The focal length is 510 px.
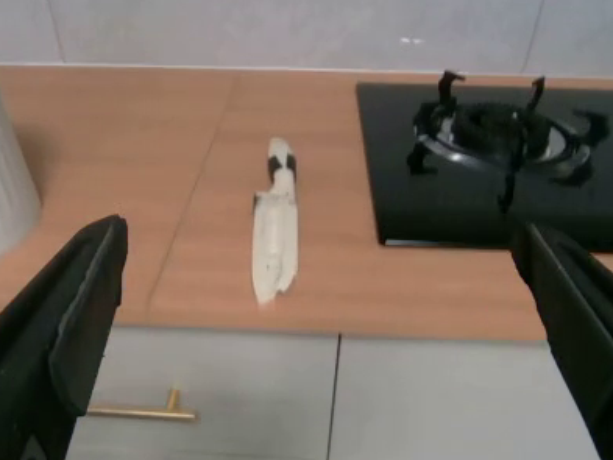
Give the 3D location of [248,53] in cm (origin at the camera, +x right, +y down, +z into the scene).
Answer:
(-10.0, -30.3, 88.4)

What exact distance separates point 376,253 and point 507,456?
0.312 metres

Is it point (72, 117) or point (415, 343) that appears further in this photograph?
point (72, 117)

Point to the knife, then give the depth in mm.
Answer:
[276, 239], 463 mm

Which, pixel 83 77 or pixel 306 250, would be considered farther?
pixel 83 77

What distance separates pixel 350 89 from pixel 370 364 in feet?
1.606

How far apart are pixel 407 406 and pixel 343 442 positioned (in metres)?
0.098

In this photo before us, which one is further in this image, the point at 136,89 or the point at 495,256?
the point at 136,89

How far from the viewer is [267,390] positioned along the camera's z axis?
49.1cm

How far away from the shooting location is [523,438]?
21.93 inches

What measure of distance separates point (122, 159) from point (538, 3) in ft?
2.271

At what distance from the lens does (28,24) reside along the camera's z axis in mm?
861

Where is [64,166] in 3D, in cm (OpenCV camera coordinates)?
(-28.4, -7.5, 58.8)

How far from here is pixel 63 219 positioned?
19.69 inches

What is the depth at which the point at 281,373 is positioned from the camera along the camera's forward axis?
47.2 centimetres

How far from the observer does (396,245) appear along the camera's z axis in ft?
1.570

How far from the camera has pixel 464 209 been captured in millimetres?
527

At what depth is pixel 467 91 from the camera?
80.3 centimetres
